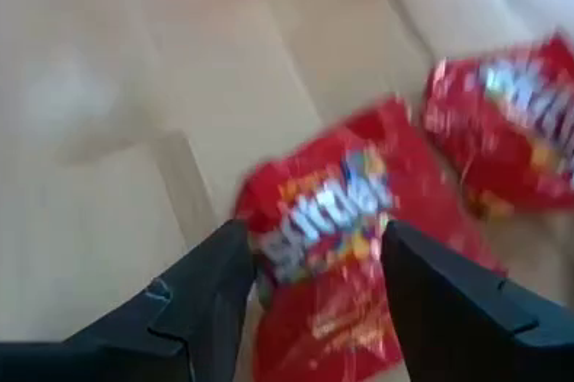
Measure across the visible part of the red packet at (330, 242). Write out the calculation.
Actual size ≈ 6.2 cm
Edges: (285, 159), (395, 362)
Size in the image = sqrt((395 - 285)^2 + (362 - 159)^2) = 231 px
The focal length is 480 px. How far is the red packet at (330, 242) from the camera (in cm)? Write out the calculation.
Distance from the camera = focal length * actual size / size in the image = 480 * 6.2 / 231 = 12.9 cm
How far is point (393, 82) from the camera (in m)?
0.165
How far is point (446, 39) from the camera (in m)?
0.172
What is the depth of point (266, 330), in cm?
12.3
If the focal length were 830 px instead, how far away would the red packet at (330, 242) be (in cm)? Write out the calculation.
Distance from the camera = focal length * actual size / size in the image = 830 * 6.2 / 231 = 22.3 cm
